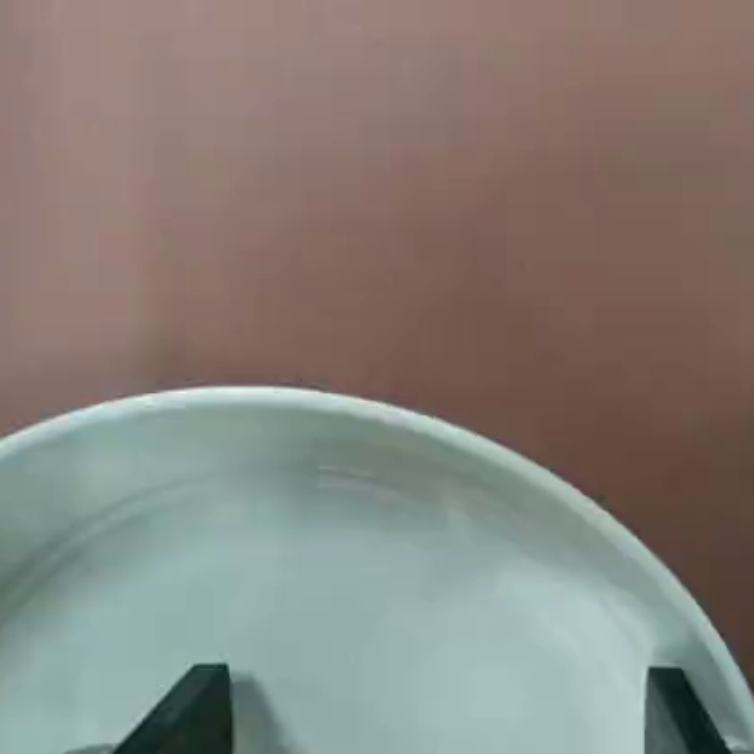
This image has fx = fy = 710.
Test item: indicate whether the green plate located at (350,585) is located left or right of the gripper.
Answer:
left
